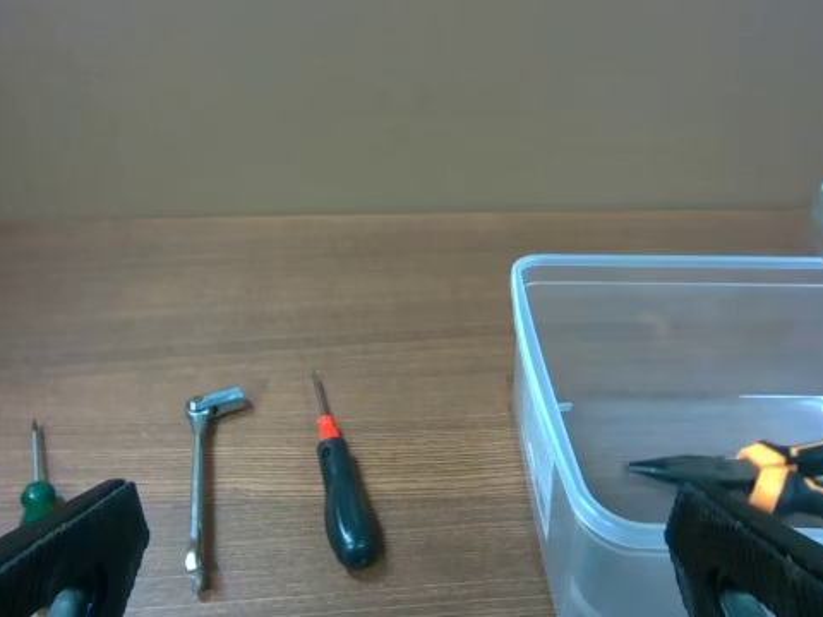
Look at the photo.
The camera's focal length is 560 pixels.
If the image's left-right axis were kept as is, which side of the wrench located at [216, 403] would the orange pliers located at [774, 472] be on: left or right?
Right

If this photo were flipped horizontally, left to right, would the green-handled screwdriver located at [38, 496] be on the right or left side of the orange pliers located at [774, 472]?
Right

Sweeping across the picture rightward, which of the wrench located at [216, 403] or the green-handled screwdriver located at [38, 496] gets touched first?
The green-handled screwdriver

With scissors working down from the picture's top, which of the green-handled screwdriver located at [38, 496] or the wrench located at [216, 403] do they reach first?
The wrench

